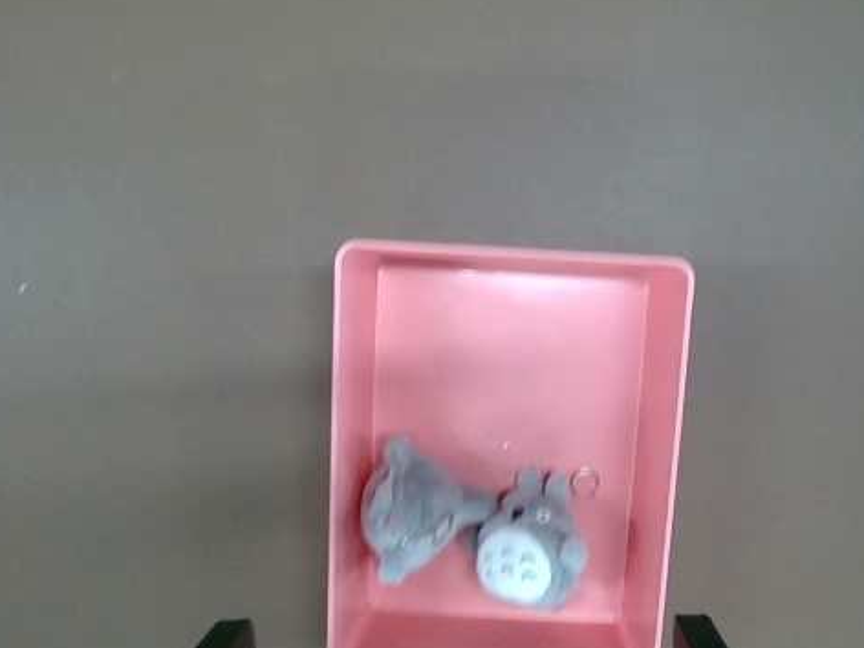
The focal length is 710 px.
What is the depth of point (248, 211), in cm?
56.5
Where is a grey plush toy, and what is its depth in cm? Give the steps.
Position in the image: (416, 506)
Opposite edges: (379, 568), (444, 471)
Span in the image = √((444 − 379)² + (568 − 471)²) = 117 px
True span ≈ 8.7 cm
Distance = focal length × true span / span in the image = 710 × 8.7 / 117 = 52.8 cm
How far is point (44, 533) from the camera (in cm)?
60.3
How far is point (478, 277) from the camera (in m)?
0.57
